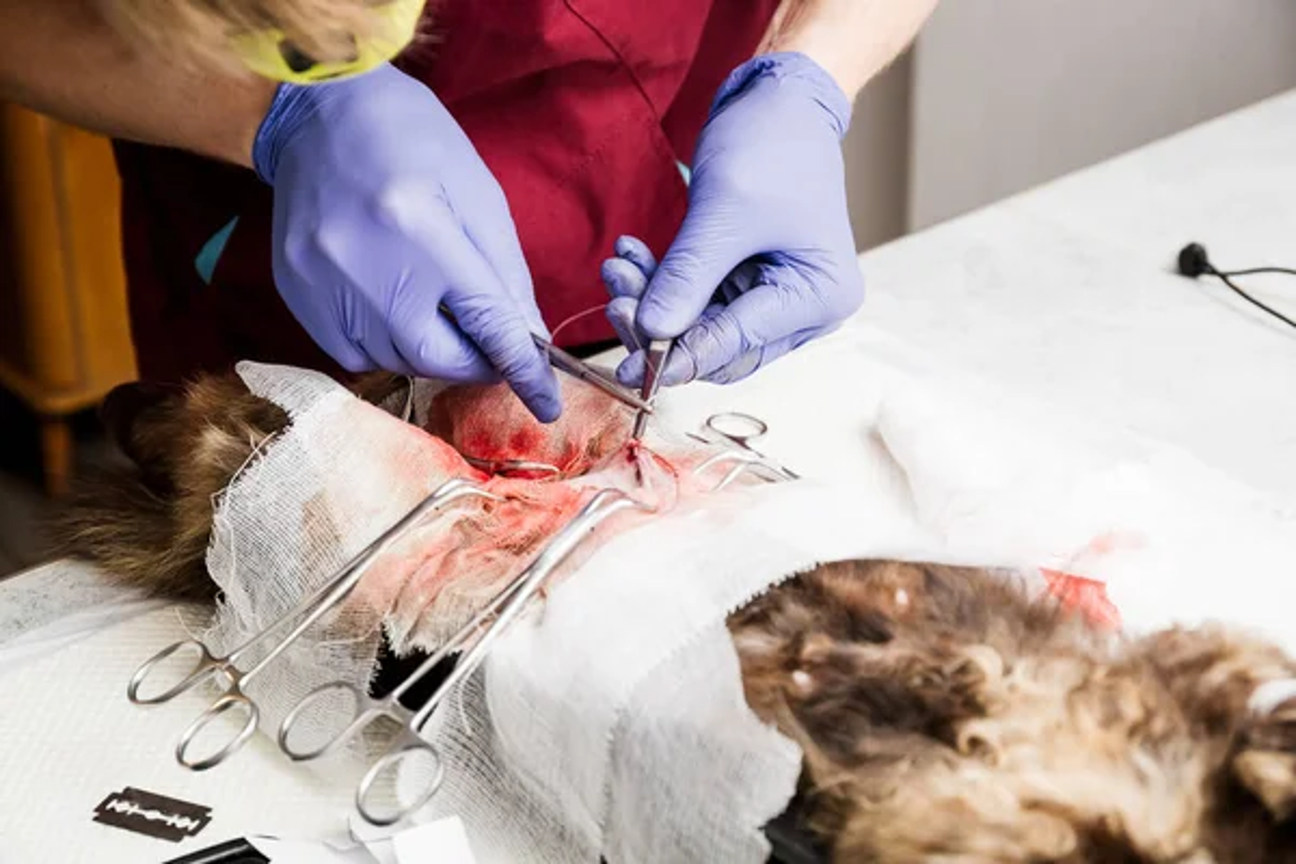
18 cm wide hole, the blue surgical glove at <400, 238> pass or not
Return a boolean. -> True
